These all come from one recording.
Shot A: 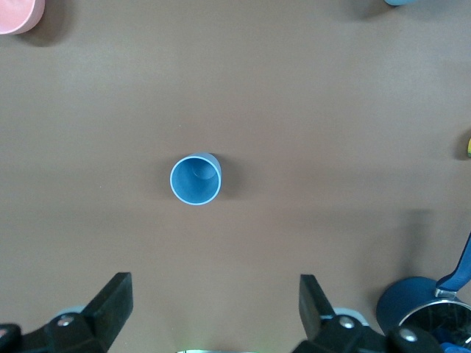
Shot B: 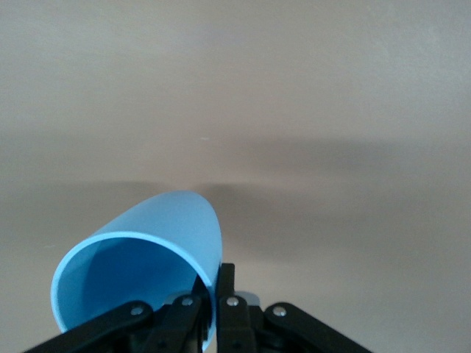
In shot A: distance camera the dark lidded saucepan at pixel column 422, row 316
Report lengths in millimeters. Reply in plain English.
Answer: 504 mm, roughly.
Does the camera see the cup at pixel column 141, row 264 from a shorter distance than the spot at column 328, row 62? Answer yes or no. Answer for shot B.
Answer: yes
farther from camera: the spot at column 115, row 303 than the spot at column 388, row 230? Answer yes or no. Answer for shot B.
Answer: no
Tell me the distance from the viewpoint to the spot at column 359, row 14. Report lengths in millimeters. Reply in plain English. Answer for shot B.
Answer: It's about 244 mm away.
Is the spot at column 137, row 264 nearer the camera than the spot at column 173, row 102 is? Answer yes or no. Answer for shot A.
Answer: no
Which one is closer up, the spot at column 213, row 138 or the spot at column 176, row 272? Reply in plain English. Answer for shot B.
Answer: Going with the spot at column 176, row 272.
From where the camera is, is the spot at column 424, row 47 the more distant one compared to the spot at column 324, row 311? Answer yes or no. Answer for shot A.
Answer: yes
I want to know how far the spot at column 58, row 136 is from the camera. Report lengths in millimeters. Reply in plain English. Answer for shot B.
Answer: Its depth is about 264 mm.
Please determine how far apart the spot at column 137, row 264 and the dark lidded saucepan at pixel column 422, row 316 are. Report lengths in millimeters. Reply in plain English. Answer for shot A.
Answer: approx 553 mm
